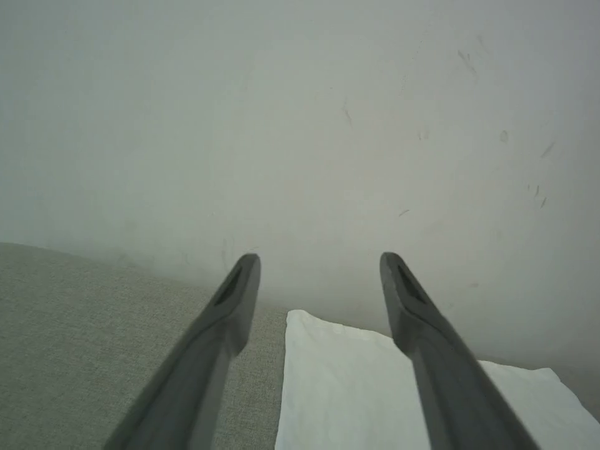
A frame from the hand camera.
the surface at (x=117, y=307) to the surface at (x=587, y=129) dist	56.3 centimeters
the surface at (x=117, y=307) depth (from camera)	29.8 centimeters
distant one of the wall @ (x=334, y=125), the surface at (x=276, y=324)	the wall @ (x=334, y=125)
